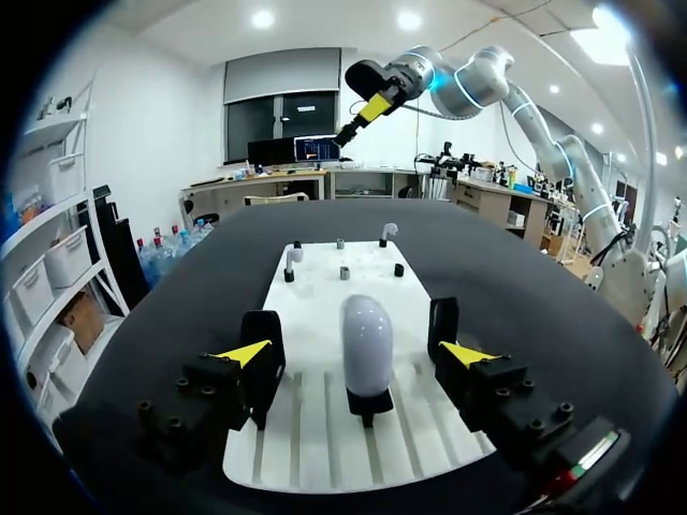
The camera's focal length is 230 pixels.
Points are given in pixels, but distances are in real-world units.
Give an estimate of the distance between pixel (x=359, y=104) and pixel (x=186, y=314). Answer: roughly 2917 mm
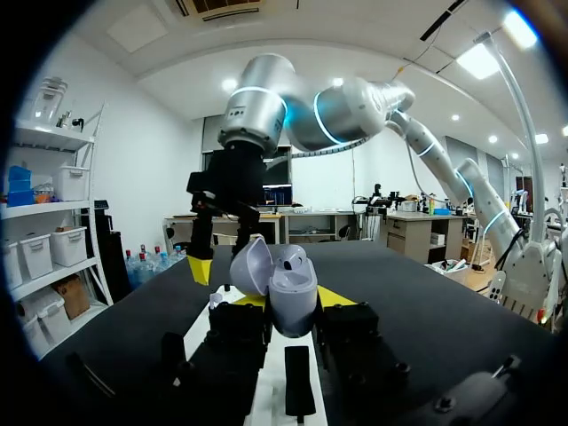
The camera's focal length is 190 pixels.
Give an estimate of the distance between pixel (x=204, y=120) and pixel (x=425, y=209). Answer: roughly 3920 mm
